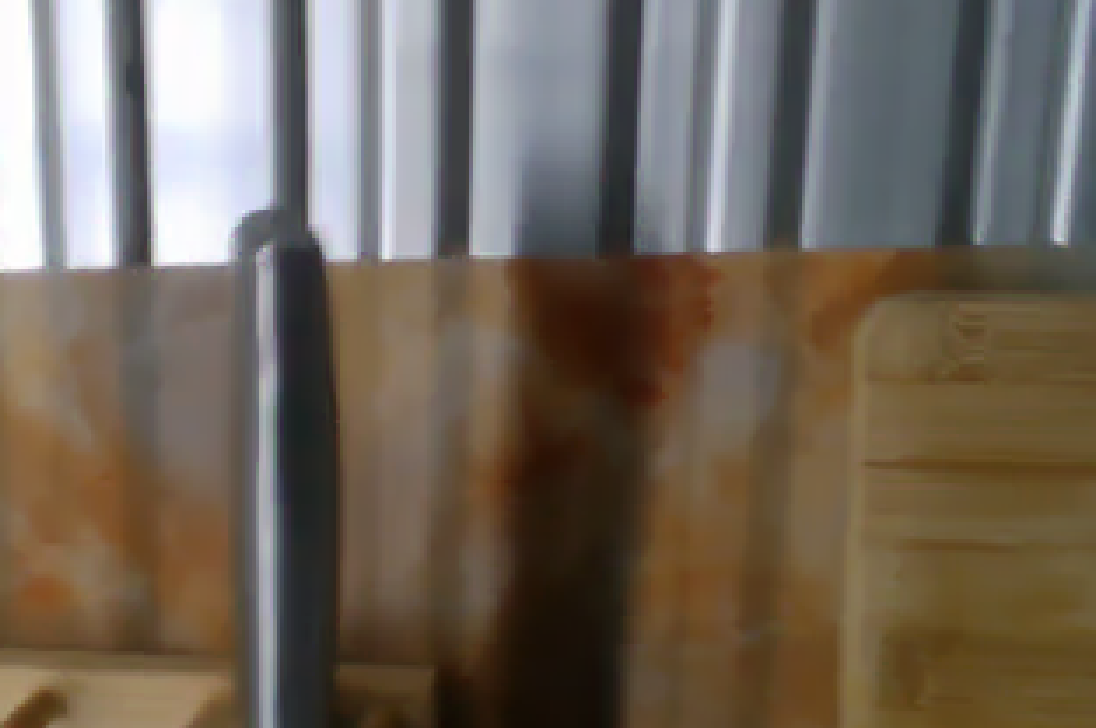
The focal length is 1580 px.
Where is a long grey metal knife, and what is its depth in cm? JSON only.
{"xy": [288, 421], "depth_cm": 30.0}
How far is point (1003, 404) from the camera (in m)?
0.363
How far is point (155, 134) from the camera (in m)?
0.389
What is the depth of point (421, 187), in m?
0.385
